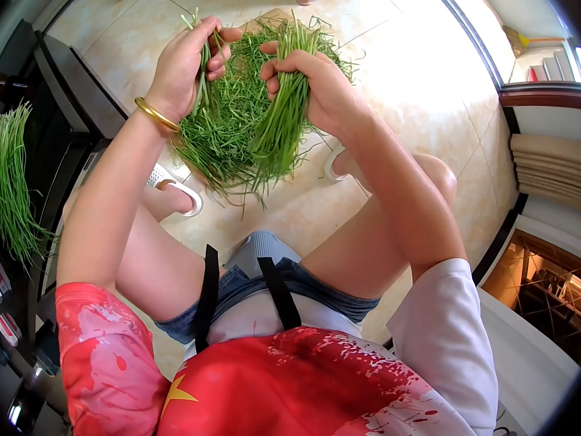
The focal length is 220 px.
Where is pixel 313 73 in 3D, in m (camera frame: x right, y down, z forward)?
(0.024, -0.137, 0.180)

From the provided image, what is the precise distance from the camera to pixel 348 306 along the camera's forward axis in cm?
38.1

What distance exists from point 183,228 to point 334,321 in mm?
560

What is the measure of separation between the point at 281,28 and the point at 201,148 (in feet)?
1.641

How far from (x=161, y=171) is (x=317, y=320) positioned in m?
0.586

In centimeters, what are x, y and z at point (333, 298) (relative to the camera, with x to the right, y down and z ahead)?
(8.0, 14.6, 38.5)

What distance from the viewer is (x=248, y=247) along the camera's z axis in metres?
0.700

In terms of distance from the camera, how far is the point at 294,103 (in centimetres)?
22.7

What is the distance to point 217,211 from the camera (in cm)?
69.3

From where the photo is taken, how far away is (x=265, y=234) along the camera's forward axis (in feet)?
2.380

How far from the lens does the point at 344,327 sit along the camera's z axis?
357mm

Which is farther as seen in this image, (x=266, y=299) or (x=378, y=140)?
(x=266, y=299)

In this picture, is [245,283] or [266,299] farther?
[245,283]

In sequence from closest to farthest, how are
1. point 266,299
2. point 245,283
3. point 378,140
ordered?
point 378,140 < point 266,299 < point 245,283

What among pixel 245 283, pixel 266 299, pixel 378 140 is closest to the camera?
pixel 378 140

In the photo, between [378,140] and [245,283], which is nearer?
[378,140]

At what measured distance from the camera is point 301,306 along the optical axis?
0.346 metres

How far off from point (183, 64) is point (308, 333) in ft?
1.042

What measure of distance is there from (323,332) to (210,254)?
27.6 centimetres

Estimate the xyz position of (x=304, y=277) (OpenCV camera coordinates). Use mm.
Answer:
(27, 116, 424)

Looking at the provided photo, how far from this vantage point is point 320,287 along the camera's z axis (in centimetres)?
39.8

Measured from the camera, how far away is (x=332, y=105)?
19.8 cm

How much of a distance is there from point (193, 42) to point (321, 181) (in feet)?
2.039
